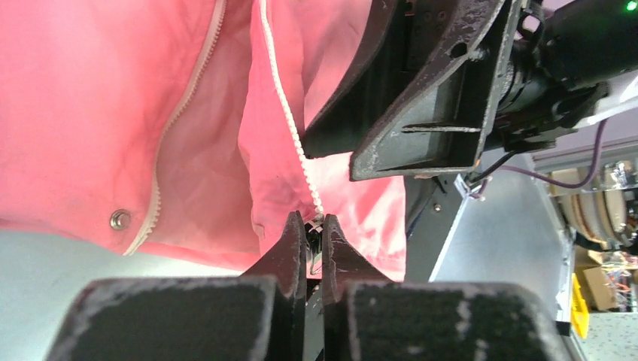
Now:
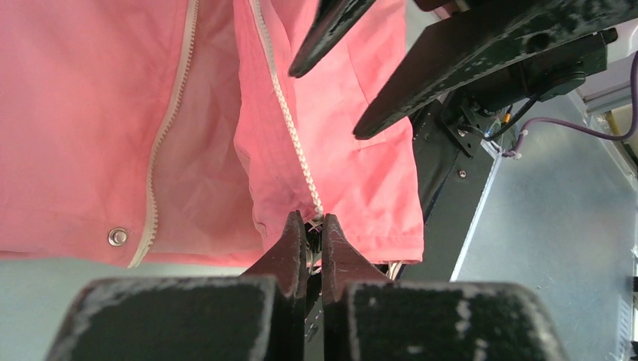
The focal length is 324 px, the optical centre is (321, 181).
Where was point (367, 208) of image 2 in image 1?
[360, 226]
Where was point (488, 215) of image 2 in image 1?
[453, 249]
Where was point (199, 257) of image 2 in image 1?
[195, 253]
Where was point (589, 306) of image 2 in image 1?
hidden
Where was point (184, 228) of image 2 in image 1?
[185, 220]
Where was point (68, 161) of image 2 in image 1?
[83, 128]
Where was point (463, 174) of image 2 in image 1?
[437, 208]
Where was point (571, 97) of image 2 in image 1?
[525, 155]
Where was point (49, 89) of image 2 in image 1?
[72, 46]
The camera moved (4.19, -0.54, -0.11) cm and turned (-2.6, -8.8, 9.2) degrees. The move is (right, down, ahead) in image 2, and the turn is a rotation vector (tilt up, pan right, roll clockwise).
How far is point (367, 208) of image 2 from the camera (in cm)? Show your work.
Match in image 1: (360, 226)
Lens distortion: small
Corrected for the turn = (360, 226) rotated by (2.6, 8.8, -9.2) degrees = (417, 201)
Disparity in x = 417 − 367 = 50 px
Pixels from centre = 417 − 321 = 96 px
Depth = (focal length × move right − pixels from centre × move ahead) / disparity = (324 × 4.19 − 96 × (-0.11)) / 50 = (1357.56 − (-10.56)) / 50 = 1368.12 / 50 = 27.4 cm
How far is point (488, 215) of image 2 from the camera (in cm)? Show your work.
Match in image 1: (453, 249)
Lens distortion: small
Corrected for the turn = (453, 249) rotated by (2.6, 8.8, -9.2) degrees = (523, 211)
Disparity in x = 523 − 488 = 35 px
Pixels from centre = 523 − 321 = 202 px
Depth = (focal length × move right − pixels from centre × move ahead) / disparity = (324 × 4.19 − 202 × (-0.11)) / 35 = (1357.56 − (-22.22)) / 35 = 1379.78 / 35 = 39.4 cm
